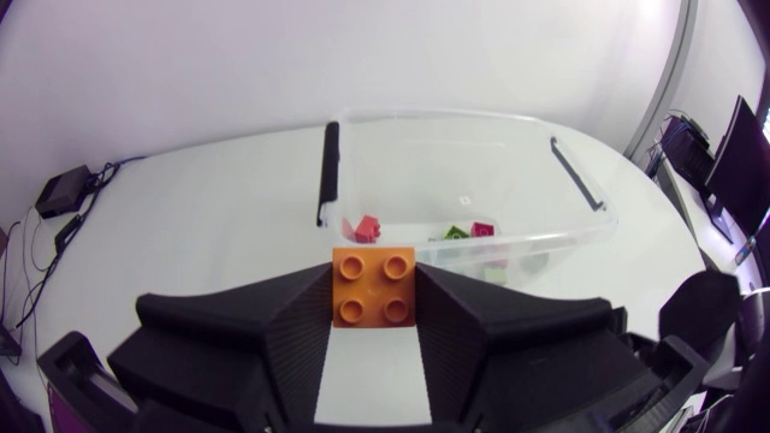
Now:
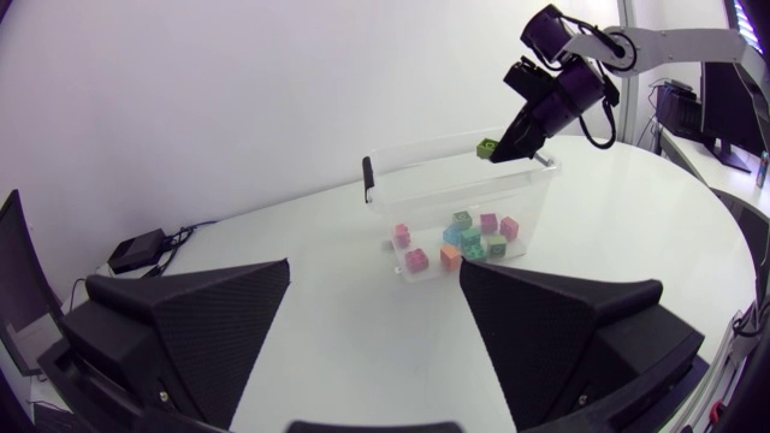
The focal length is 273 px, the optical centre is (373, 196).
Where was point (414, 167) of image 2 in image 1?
[402, 144]
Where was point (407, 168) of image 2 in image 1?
[391, 144]
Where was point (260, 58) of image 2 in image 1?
out of view
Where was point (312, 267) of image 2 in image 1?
[239, 254]
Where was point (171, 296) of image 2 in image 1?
on the gripper
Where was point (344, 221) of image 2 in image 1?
[291, 187]
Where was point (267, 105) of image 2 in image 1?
[216, 15]
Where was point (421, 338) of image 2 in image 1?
[371, 395]
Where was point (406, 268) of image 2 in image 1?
hidden
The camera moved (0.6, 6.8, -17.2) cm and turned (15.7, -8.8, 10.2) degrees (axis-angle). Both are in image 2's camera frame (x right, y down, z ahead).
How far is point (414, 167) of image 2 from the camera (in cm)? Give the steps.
Match in image 1: (402, 144)
Lens distortion: small
Without the rotation = (402, 144) rotated by (-15.7, 8.8, -10.2) degrees = (441, 211)
Disparity in y = 211 - 167 = 44 px
Pixels from centre = 211 - 196 = 15 px
Depth = (focal length × move down - pixels from centre × move ahead) / disparity = (273 × 6.8 - 15 × (-17.2)) / 44 = (1856.4 - (-258)) / 44 = 2114.4 / 44 = 48.1 cm
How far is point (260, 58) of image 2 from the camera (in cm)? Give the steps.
Match in image 1: out of view, so can't triangulate
Depth by eye ≈ 57.7 cm
